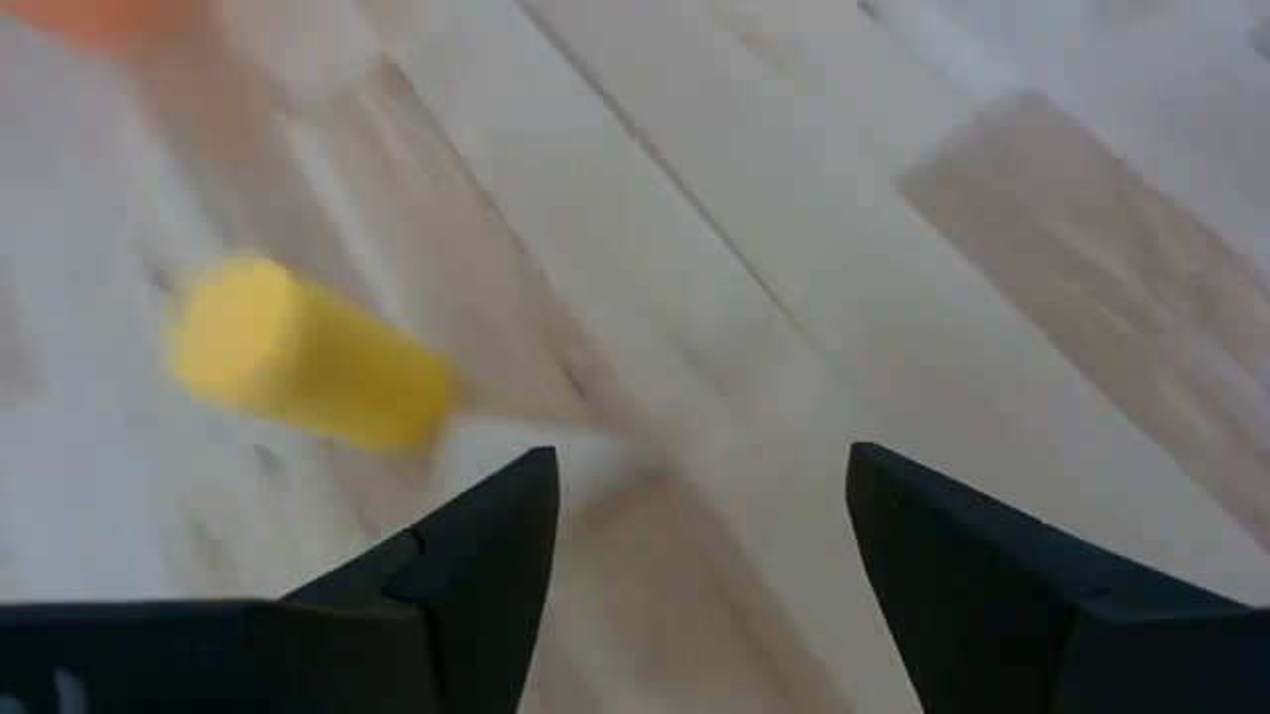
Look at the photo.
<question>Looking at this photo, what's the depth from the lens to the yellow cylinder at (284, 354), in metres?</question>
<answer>Maybe 0.118 metres.</answer>
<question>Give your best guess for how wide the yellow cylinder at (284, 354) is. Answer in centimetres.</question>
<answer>Approximately 2.8 centimetres.</answer>
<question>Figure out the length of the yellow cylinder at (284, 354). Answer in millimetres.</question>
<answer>Roughly 63 millimetres at its longest.</answer>
